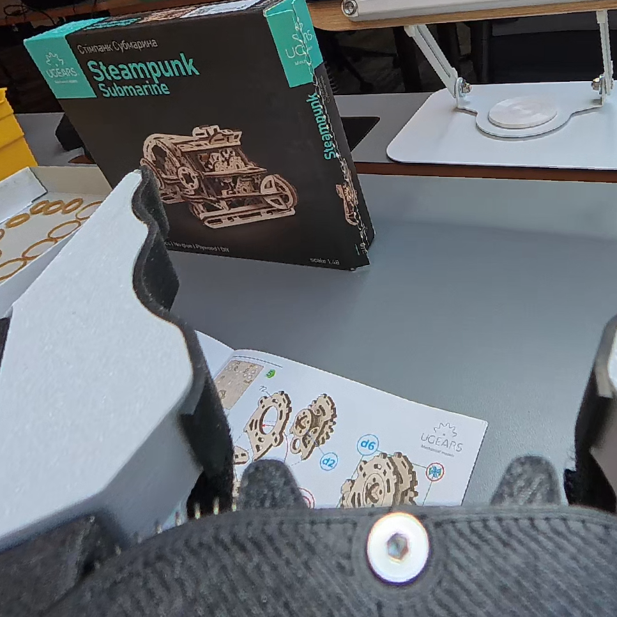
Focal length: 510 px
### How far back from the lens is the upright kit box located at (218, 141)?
31.1 cm

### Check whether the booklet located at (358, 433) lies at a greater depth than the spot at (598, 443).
yes

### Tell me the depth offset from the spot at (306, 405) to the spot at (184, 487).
-18.9 cm

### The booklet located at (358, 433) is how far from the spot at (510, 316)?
10.0 cm

